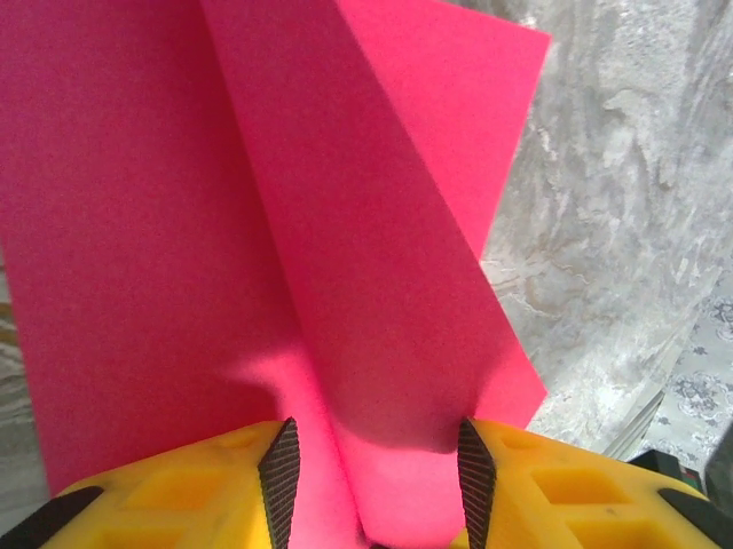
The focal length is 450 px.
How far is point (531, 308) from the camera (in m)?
0.167
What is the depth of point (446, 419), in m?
0.098
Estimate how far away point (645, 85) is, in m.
0.157
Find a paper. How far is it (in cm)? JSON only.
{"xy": [202, 292], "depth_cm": 6.8}
